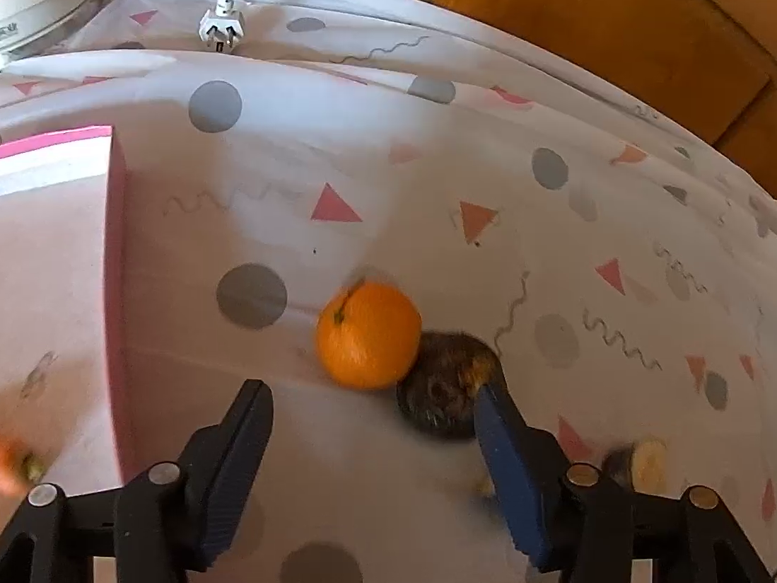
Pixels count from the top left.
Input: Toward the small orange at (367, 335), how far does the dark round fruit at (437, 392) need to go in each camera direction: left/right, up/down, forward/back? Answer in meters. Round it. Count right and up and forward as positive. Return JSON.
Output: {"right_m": -0.03, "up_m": 0.02, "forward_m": -0.01}
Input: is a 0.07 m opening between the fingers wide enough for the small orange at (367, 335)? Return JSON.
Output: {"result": true}
